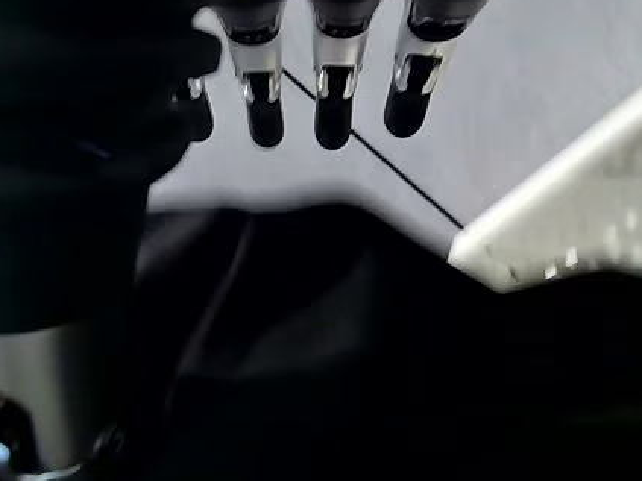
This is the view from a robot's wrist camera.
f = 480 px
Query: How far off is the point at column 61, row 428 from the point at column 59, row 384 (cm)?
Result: roughly 1.1 cm
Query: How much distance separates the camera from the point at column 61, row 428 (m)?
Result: It's about 0.070 m away.
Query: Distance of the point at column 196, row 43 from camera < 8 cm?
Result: yes
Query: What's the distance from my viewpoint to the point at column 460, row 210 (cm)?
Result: That's 48.2 cm.
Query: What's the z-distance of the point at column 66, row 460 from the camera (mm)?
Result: Somewhere near 76 mm.
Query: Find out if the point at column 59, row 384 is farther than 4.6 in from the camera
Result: no
